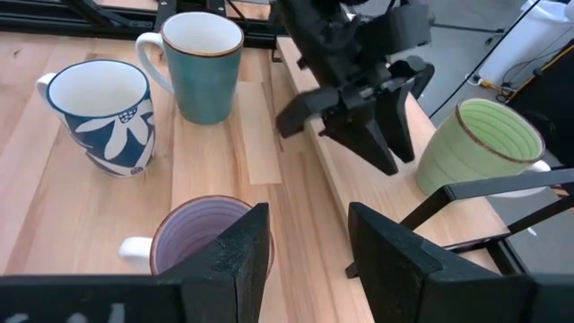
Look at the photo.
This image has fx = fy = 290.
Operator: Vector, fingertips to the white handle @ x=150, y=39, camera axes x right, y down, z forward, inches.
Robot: (-6.8, -6.6, 9.2)
